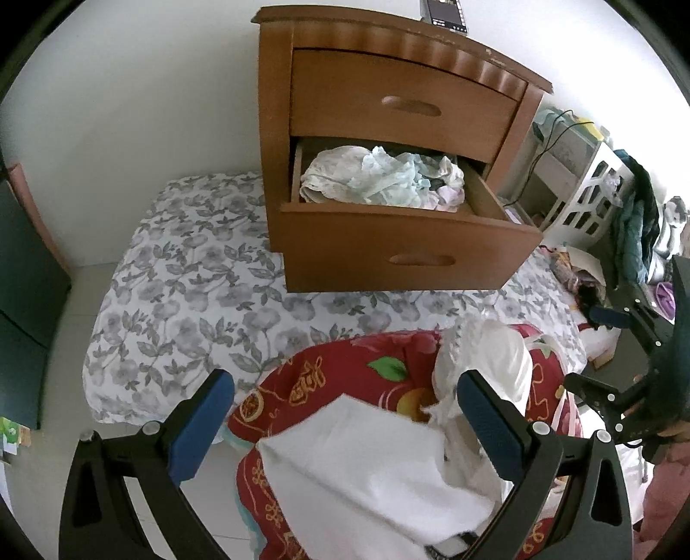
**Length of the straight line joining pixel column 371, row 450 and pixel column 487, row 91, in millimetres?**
511 mm

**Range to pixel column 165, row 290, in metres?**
0.485 m

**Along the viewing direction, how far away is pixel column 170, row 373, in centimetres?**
39.6 cm

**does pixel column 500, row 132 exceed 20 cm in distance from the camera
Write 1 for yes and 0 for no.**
1

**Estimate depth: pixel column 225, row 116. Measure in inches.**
23.3 in

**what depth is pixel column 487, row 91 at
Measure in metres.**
0.288 m

